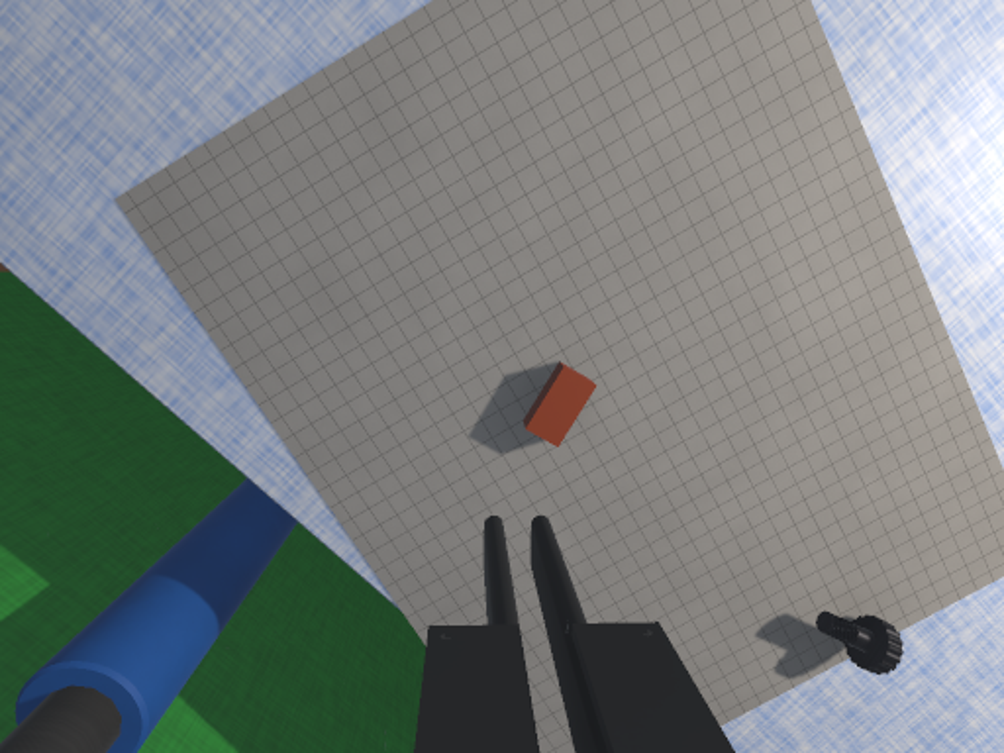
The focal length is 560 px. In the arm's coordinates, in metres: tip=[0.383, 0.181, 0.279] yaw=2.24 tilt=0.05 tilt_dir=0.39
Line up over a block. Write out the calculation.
Block: pixel (559, 404)
Where the gripper would land: (490, 376)
Gap right in the picture ≈ 0.044 m
Gap up in the picture ≈ -0.015 m
Picture right, in the arm's axes = (cos(yaw), sin(yaw)) = (cos(2.24), sin(2.24)) = (-0.620, 0.784)
Picture up, in the arm's axes = (-sin(yaw), cos(yaw)) = (-0.784, -0.620)
Move = gap right · picture right + gap up · picture up = 0.044 · (-0.620, 0.784) + (-0.015) · (-0.784, -0.620) = (-0.016, 0.044) m
New position = tip + move = (0.383, 0.181) + (-0.016, 0.044) = (0.367, 0.225) m
Distance to move = √((-0.016)² + 0.044²) = 0.047 m
Lined up before the move (within 0.02 m)? 0.047 ≥ 0.02, so no
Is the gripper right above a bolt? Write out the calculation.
Bolt: pixel (865, 640)
Where the gripper would land: (490, 376)
Gap right in the picture ≈ 0.271 m
Gap up in the picture ≈ -0.184 m
Picture right, in the arm's axes = (cos(yaw), sin(yaw)) = (cos(2.24), sin(2.24)) = (-0.620, 0.784)
Picture up, in the arm's axes = (-sin(yaw), cos(yaw)) = (-0.784, -0.620)
Move = gap right · picture right + gap up · picture up = 0.271 · (-0.620, 0.784) + (-0.184) · (-0.784, -0.620) = (-0.024, 0.327) m
New position = tip + move = (0.383, 0.181) + (-0.024, 0.327) = (0.359, 0.508) m
Distance to move = √((-0.024)² + 0.327²) = 0.328 m
Lined up (within 0.02 m)? 0.328 ≥ 0.02, so no
